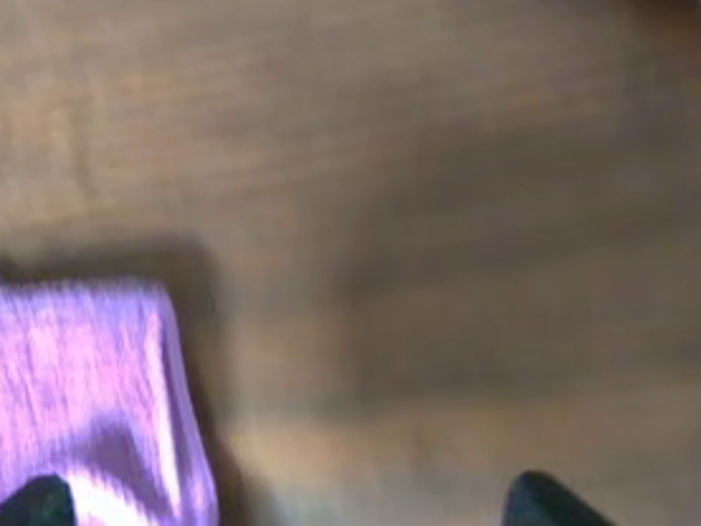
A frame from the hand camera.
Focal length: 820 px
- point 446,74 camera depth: 19.6 cm
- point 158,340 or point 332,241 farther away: point 332,241
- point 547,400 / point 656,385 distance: 2.3 cm
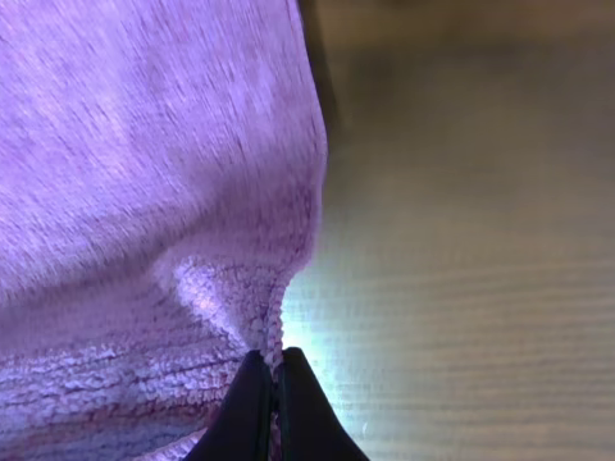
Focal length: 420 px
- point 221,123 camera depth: 14.4 cm
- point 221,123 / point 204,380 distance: 9.0 cm
